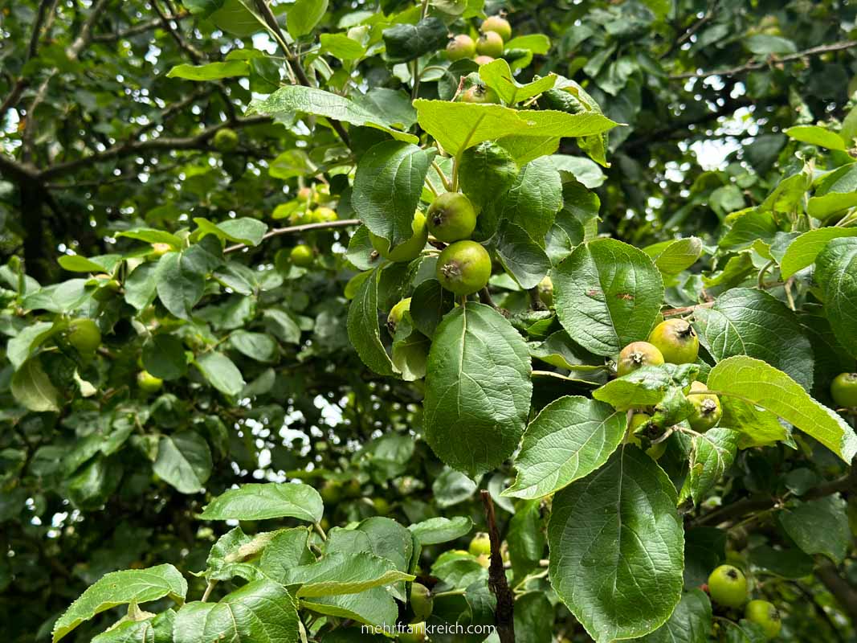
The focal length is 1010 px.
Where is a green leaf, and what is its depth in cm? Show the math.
Location: (499, 124)
Edges: (419, 123), (614, 124)
Apparent size = sqrt((614 - 419)^2 + (124 - 123)^2) = 195 px
Real size: about 7.7 cm
Distance = focal length * real size / apparent size = 1010 * 7.7 / 195 = 39.9 cm
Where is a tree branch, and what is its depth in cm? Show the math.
Location: (299, 229)
Edges: (224, 251), (357, 219)
Apparent size = sqrt((357 - 224)^2 + (251 - 219)^2) = 137 px
Real size: about 9.2 cm
Distance = focal length * real size / apparent size = 1010 * 9.2 / 137 = 67.8 cm
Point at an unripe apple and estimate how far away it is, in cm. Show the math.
Location: (406, 246)
Edges: (379, 254), (427, 230)
Apparent size = sqrt((427 - 379)^2 + (254 - 230)^2) = 54 px
Real size: about 2.3 cm
Distance = focal length * real size / apparent size = 1010 * 2.3 / 54 = 43.0 cm
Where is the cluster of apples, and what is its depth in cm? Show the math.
Location: (669, 351)
Edges: (657, 325), (695, 431)
Apparent size = sqrt((695 - 657)^2 + (431 - 325)^2) = 113 px
Real size: about 4.6 cm
Distance = focal length * real size / apparent size = 1010 * 4.6 / 113 = 41.1 cm
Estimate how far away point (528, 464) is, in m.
0.388
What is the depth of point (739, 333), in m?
0.452
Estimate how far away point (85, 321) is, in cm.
67.2
